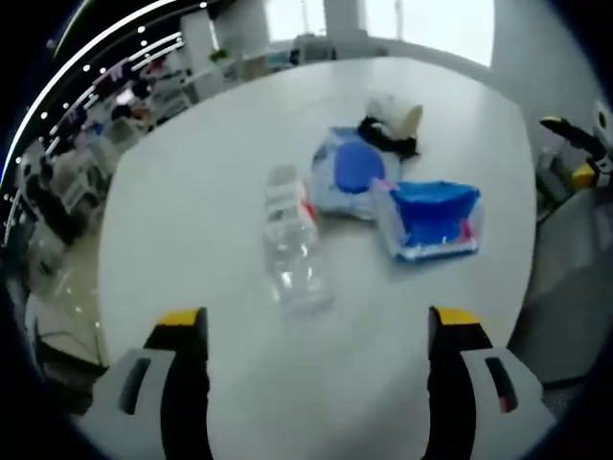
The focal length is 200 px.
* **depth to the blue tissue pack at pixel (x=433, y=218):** 19 centimeters
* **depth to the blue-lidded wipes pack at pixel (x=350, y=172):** 27 centimeters
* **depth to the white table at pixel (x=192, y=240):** 24 centimeters
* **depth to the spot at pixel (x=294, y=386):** 14 centimeters
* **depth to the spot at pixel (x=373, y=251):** 21 centimeters
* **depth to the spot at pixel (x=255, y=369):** 15 centimeters
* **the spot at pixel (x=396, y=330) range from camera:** 16 centimeters
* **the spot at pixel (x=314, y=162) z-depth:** 29 centimeters
